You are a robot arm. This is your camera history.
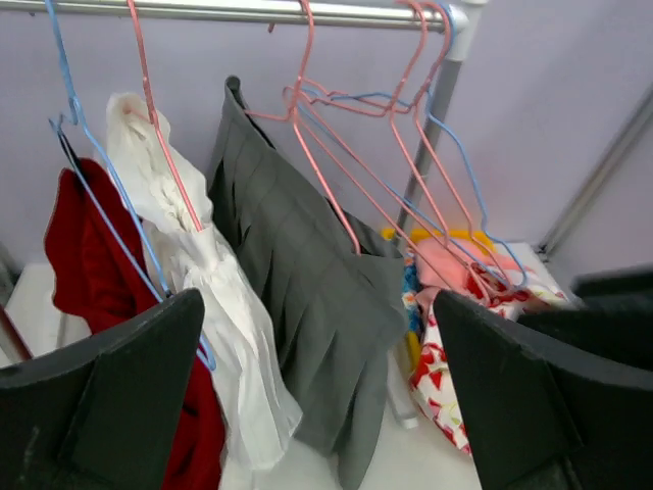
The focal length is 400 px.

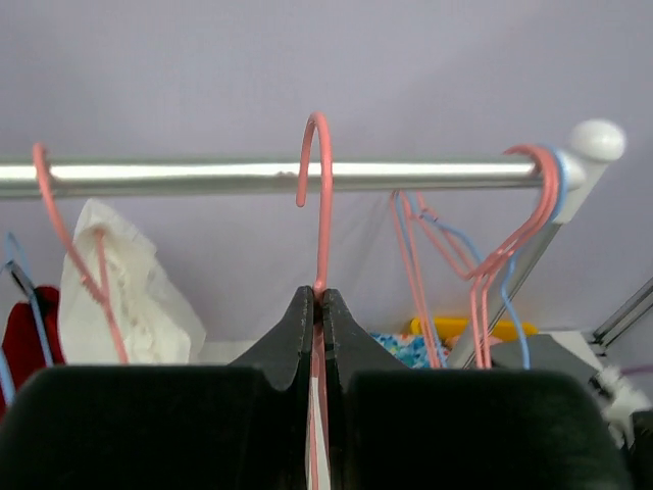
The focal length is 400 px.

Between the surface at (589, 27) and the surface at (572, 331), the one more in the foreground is the surface at (589, 27).
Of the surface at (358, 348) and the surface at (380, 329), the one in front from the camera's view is the surface at (358, 348).
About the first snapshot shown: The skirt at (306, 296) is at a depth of 0.427m.
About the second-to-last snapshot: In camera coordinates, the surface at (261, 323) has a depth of 0.374m.
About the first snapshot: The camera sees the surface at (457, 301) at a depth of 0.135m.
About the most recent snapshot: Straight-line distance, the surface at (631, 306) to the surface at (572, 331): 0.117m.
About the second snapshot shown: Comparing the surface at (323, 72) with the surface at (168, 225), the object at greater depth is the surface at (168, 225).
